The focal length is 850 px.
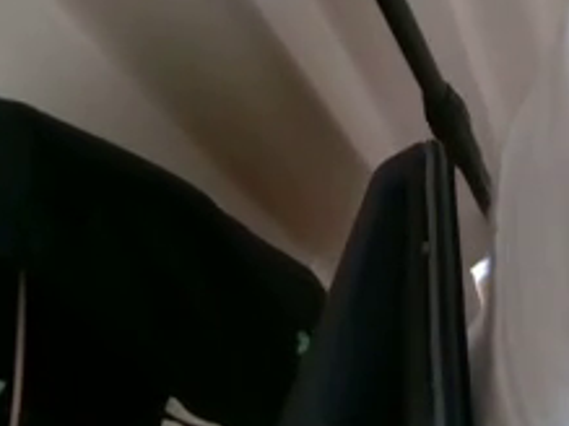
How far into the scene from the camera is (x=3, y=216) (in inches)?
19.48

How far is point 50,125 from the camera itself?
58.0cm

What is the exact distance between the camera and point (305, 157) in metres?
0.946

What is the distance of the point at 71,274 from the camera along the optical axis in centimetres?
51.8

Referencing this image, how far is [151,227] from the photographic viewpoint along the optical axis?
64.5 cm

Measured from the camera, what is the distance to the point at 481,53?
1.081m

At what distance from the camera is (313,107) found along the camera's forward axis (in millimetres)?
921

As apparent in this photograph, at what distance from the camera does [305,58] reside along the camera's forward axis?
2.887ft

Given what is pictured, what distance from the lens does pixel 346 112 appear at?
3.153ft
